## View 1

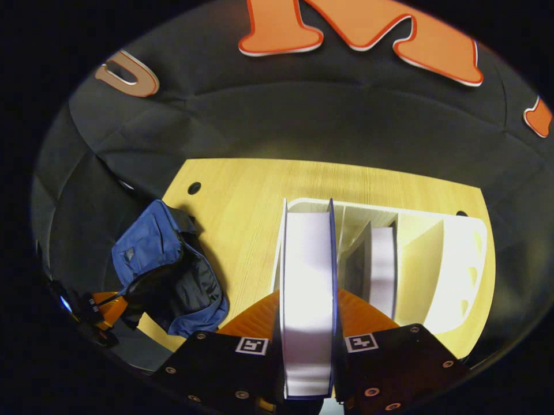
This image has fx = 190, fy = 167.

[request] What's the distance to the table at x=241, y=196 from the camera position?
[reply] About 21.5 inches.
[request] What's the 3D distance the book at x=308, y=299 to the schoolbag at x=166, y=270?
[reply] 15.6 inches or so.
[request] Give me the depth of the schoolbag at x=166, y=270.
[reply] 14.1 inches.
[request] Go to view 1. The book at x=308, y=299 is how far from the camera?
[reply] About 4.0 inches from the camera.
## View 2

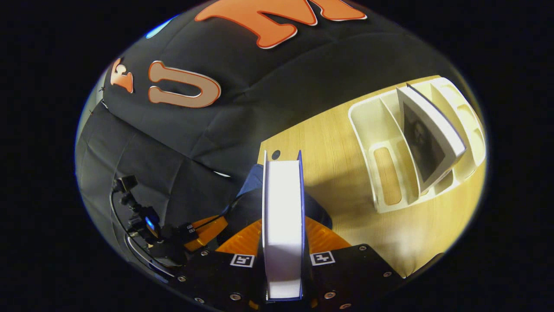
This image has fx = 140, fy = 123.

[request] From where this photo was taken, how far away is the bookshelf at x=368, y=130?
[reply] Depth: 11.8 inches.
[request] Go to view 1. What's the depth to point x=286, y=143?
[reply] Point x=286, y=143 sits about 18.3 inches away.
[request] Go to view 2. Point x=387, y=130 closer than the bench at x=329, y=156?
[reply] yes
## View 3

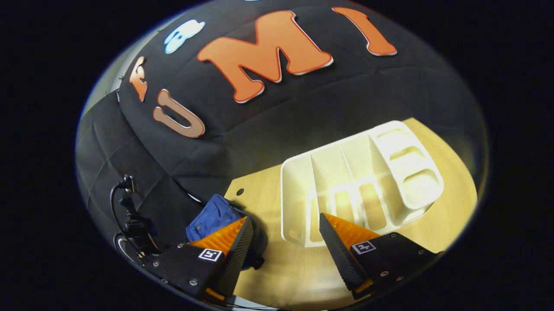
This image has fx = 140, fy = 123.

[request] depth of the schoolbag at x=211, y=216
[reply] Estimated at 19.1 inches.
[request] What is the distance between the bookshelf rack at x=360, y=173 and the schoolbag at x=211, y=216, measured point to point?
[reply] My estimate is 23.3 inches.
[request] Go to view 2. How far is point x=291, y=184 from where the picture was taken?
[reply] About 4.7 inches.
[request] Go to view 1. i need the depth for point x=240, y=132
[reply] Approximately 17.5 inches.
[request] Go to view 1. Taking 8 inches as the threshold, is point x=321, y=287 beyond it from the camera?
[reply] no
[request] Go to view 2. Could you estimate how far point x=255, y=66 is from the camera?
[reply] Maybe 12.9 inches.
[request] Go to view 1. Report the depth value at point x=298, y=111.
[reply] About 12.8 inches.
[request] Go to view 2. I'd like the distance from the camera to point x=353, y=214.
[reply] Approximately 13.0 inches.
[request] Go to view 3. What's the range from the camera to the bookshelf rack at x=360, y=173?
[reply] About 15.3 inches.
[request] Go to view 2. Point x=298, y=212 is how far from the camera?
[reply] It's 4.2 inches away.
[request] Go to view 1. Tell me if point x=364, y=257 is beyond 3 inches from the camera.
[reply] yes
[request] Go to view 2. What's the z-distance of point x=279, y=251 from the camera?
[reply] 3.5 inches.
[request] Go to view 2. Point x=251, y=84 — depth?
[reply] About 15.9 inches from the camera.
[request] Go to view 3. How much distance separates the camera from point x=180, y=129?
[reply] 22.8 inches from the camera.
